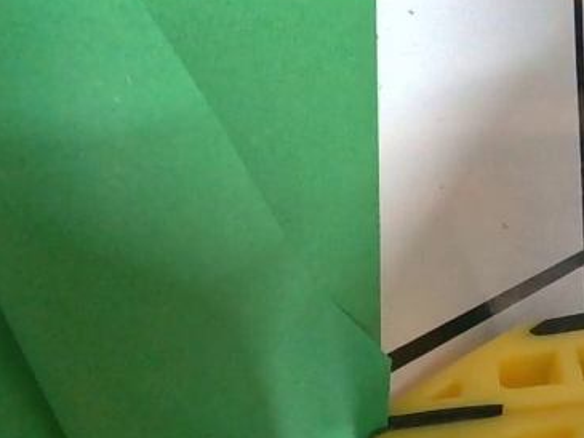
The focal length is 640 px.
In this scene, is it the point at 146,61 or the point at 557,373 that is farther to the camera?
the point at 557,373

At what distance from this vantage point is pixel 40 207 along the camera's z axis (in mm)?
70

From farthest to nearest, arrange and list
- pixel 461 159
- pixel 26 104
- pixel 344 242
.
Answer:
pixel 461 159
pixel 344 242
pixel 26 104

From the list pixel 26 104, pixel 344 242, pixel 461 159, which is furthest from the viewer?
pixel 461 159

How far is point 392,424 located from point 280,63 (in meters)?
0.064

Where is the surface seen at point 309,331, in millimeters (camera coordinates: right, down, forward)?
(3, 18, 98)

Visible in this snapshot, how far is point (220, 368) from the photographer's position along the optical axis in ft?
0.285

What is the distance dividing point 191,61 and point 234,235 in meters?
0.024

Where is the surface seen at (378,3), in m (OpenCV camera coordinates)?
(0.014, -0.035, 0.108)

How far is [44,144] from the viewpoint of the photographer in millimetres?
70

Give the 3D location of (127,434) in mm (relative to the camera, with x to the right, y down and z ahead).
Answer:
(-21, 28, 79)

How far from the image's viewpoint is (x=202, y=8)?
85 millimetres

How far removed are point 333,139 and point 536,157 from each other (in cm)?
6.2

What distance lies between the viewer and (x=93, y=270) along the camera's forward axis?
0.074 meters

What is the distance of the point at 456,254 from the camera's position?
0.125 m

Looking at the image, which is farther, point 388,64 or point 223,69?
point 388,64

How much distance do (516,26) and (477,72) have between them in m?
0.016

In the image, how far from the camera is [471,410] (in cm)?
10.4

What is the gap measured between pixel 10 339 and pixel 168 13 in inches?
1.75

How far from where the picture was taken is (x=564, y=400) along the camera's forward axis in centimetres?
10.1

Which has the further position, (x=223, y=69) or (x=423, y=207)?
(x=423, y=207)

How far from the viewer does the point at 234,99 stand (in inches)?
3.49
